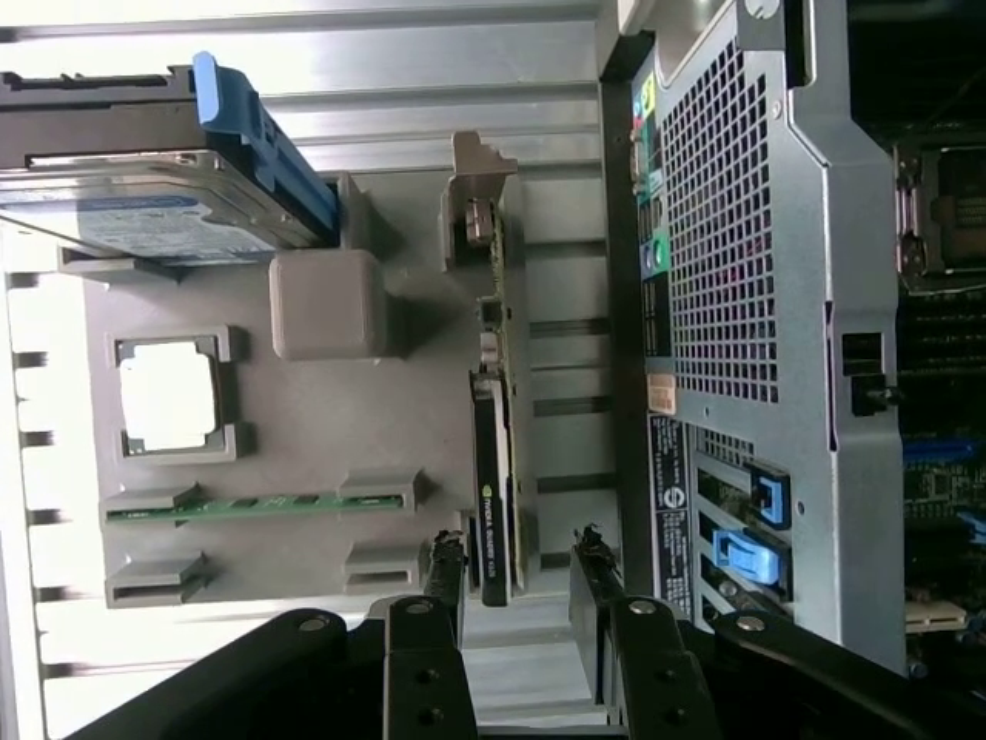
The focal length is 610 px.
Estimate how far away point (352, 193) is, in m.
0.267
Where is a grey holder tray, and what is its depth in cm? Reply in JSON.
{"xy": [325, 309], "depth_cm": 16.1}
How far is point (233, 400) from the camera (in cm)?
29.8
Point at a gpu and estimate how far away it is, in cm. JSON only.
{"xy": [493, 464], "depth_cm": 22.9}
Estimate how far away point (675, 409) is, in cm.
25.5
